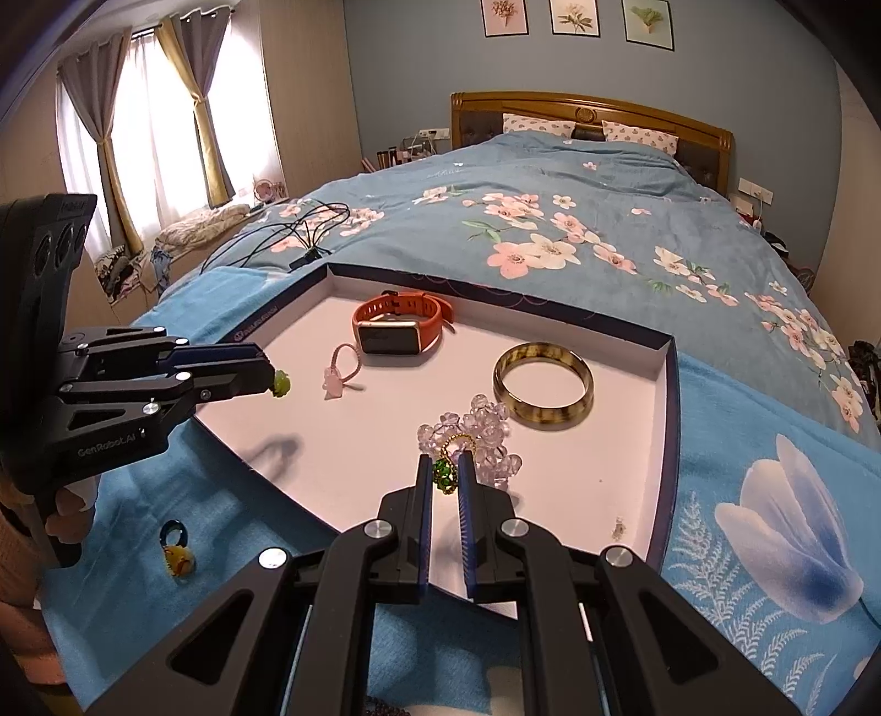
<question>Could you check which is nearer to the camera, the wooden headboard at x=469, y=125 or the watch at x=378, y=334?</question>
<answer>the watch</answer>
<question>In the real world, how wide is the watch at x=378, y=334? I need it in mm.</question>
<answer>62 millimeters</answer>
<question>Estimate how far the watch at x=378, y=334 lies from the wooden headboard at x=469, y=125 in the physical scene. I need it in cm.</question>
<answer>228.4 centimeters</answer>
